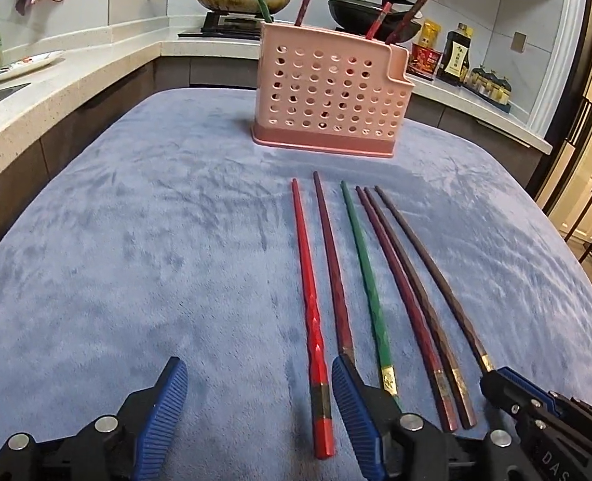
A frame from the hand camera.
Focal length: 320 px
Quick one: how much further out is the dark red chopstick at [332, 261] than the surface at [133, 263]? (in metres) 0.032
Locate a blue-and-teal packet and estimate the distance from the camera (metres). No blue-and-teal packet visible.
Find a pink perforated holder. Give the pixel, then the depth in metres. [328, 95], 0.331 m
